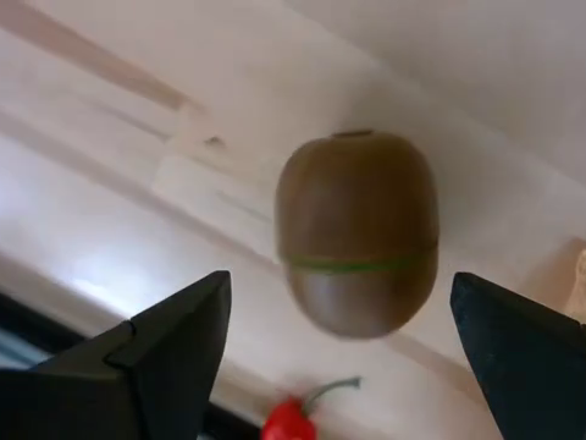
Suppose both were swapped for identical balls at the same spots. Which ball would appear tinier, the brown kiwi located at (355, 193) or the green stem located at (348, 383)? The green stem.
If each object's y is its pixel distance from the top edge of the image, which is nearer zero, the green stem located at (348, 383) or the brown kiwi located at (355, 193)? The brown kiwi.
